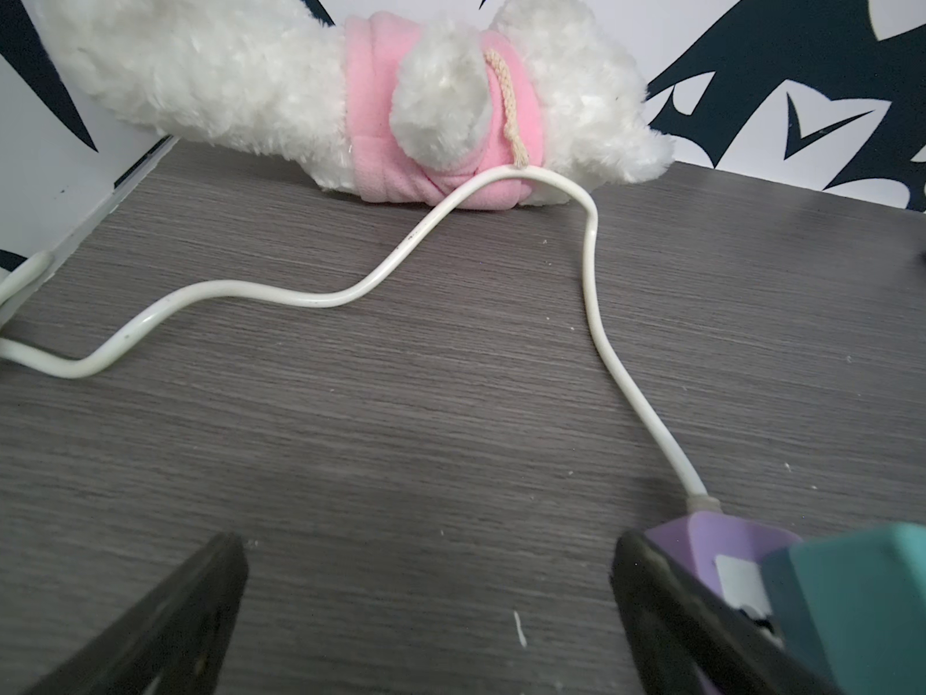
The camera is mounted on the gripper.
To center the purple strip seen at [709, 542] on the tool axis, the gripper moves 10cm right and 3cm down.
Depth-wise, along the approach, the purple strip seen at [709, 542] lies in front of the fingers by 3cm.
